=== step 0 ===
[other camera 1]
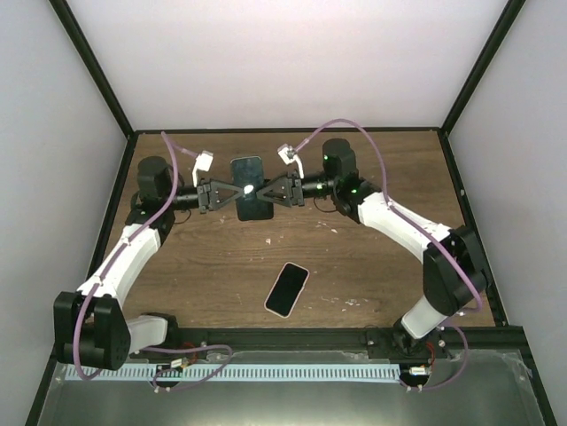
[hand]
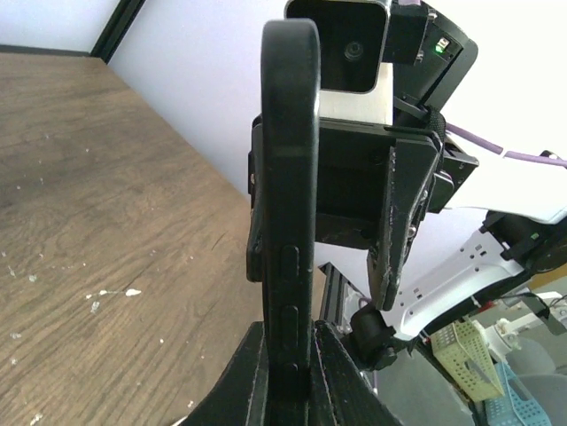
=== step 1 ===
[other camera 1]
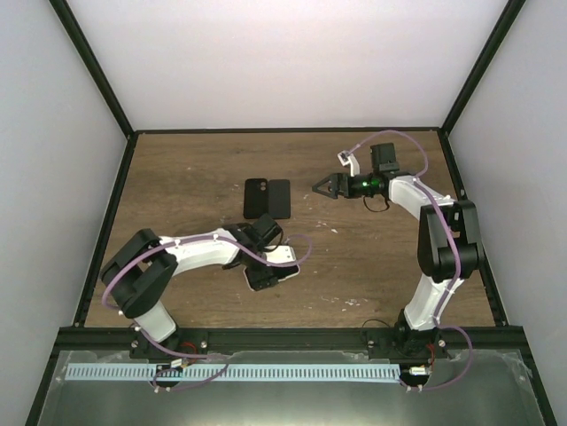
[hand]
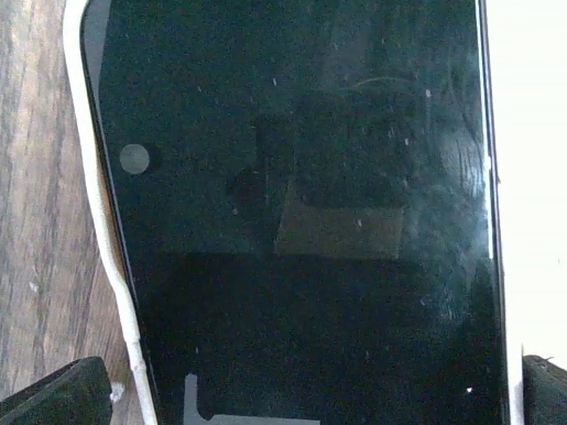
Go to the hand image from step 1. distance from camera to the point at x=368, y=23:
80mm
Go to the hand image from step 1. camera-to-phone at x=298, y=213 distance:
86mm
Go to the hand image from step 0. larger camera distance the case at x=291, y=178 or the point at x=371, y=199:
the point at x=371, y=199
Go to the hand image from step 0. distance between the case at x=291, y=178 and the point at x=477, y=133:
767mm
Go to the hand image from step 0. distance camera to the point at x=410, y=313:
504mm
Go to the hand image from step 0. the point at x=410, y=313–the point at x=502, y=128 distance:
445mm
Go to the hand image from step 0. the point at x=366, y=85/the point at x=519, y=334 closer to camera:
the point at x=366, y=85
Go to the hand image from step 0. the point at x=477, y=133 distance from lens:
703mm
